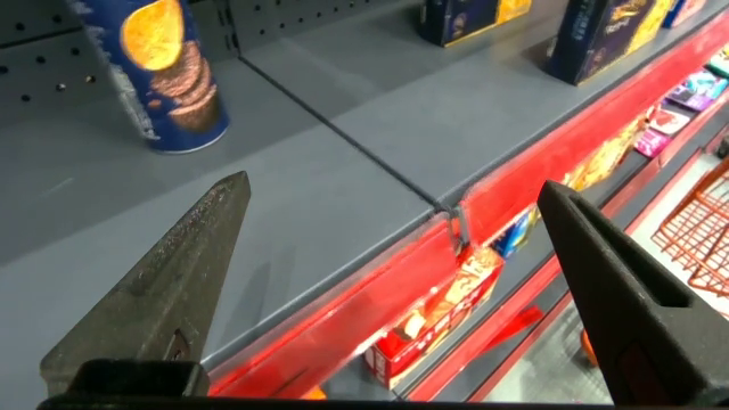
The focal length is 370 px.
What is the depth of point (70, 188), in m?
0.25
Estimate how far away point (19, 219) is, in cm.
23.3
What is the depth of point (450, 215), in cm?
24.1
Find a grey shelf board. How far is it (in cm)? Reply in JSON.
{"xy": [439, 107], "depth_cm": 31.7}
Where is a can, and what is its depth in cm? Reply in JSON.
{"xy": [140, 30], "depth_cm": 21.6}
